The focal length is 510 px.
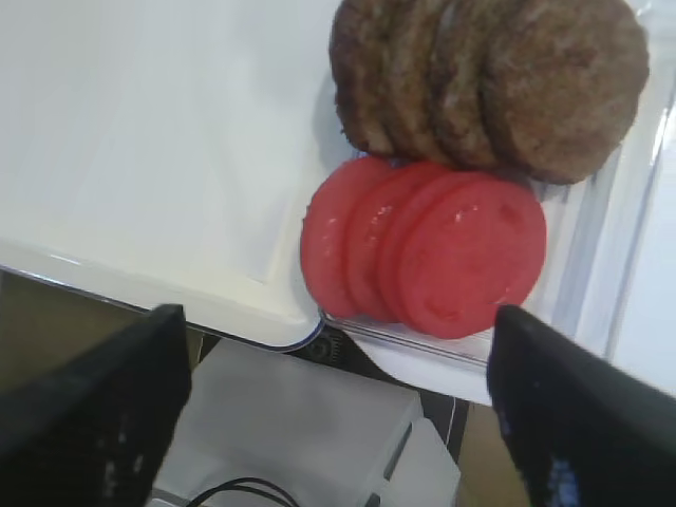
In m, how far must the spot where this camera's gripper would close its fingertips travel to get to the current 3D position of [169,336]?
0.04

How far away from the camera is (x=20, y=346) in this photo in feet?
4.15

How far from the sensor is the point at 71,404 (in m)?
0.07

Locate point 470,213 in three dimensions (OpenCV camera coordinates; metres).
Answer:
(0.060, -0.011, 0.240)

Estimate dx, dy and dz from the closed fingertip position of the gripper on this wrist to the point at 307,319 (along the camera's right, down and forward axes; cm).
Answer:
(-1.8, 2.1, 16.8)

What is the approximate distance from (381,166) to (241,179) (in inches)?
4.25

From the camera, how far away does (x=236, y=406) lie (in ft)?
2.76

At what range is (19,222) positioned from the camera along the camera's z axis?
0.35 metres

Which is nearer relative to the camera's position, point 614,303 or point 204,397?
point 614,303

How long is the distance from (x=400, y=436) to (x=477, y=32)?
789 millimetres

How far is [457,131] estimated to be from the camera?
230mm

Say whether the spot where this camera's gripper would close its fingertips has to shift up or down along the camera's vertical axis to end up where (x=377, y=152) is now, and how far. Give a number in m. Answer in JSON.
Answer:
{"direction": "up", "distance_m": 0.065}

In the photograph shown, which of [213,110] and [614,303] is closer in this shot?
[614,303]

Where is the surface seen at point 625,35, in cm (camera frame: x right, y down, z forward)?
(13.1, -9.3, 23.9)

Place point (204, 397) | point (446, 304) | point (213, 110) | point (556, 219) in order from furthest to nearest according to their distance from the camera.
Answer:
point (204, 397), point (213, 110), point (556, 219), point (446, 304)

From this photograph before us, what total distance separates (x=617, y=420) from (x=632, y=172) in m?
0.23

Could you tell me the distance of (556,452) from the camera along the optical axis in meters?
0.09

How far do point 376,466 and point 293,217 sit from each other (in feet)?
2.00

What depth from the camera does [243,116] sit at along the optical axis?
0.32 meters

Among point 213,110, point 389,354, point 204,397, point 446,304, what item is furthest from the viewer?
point 204,397

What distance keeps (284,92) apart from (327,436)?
64.7 cm

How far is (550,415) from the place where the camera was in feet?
0.30

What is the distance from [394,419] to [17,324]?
967 mm

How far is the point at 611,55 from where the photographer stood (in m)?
0.24

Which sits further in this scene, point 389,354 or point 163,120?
point 163,120

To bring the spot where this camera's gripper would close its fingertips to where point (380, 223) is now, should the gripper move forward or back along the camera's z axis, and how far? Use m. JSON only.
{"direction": "forward", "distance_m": 0.115}

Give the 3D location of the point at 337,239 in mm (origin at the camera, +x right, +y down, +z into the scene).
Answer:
(-2, 0, 237)
